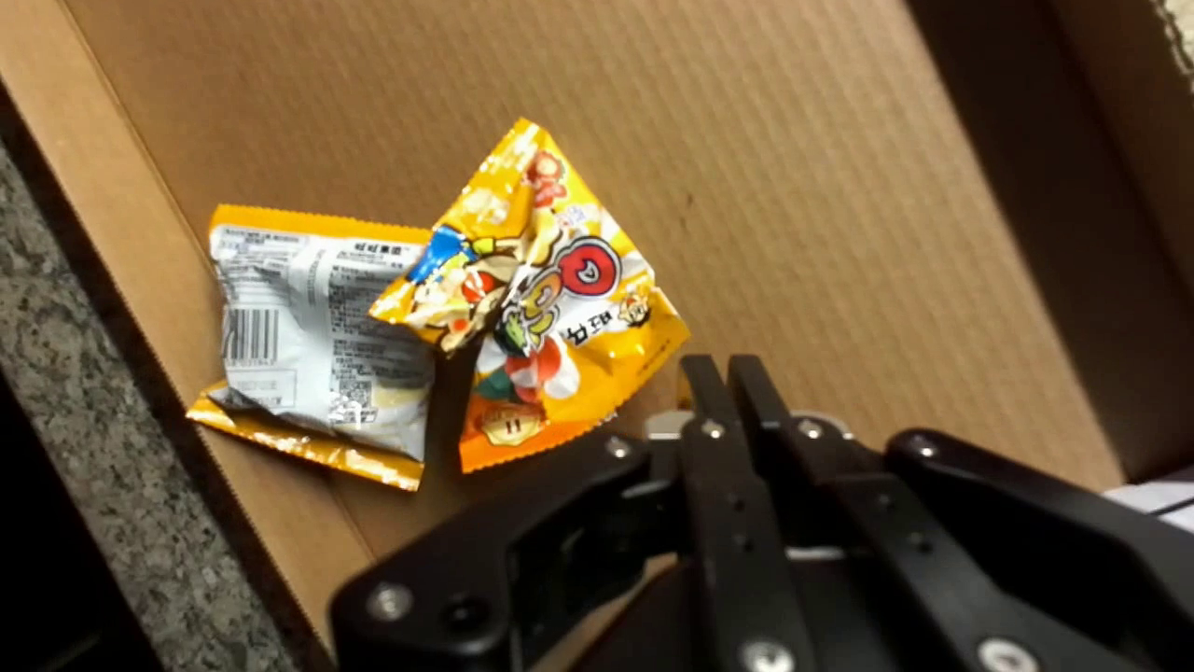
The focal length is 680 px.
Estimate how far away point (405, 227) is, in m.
0.271
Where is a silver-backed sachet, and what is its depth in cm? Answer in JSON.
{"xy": [317, 337], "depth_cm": 25.7}
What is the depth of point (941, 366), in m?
0.230
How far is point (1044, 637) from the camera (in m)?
0.073
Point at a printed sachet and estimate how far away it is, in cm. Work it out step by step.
Position in the image: (568, 317)
Edges: (441, 217), (600, 423)
Span in the image = √((600 − 441)² + (423 − 217)²) = 260 px
True span ≈ 8.5 cm
Distance = focal length × true span ÷ span in the image = 680 × 8.5 ÷ 260 = 22.2 cm
